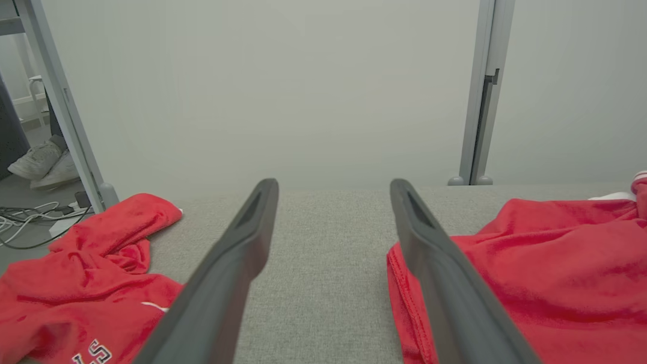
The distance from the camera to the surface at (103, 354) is 8.5 inches.
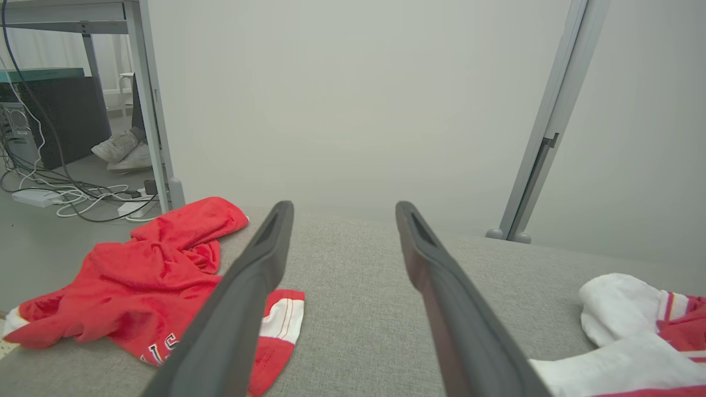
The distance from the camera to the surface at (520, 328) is 10.0 inches.
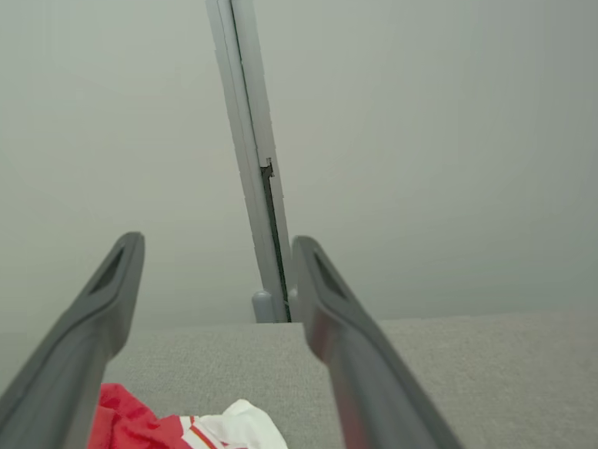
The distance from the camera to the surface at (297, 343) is 16.2 inches.
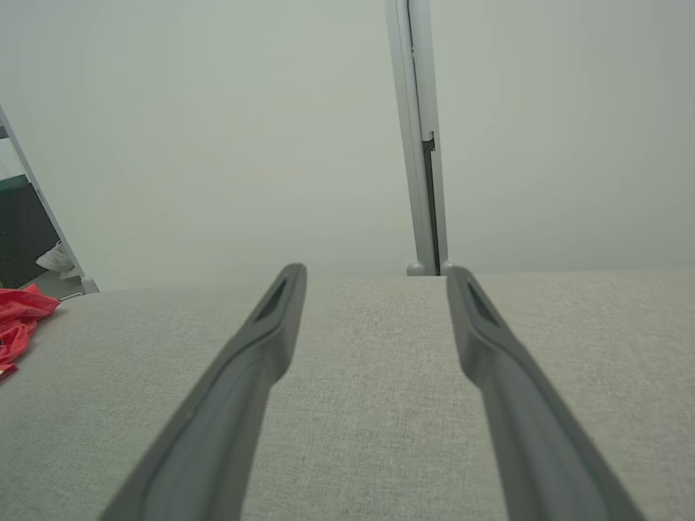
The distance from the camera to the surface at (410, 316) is 13.7 inches.
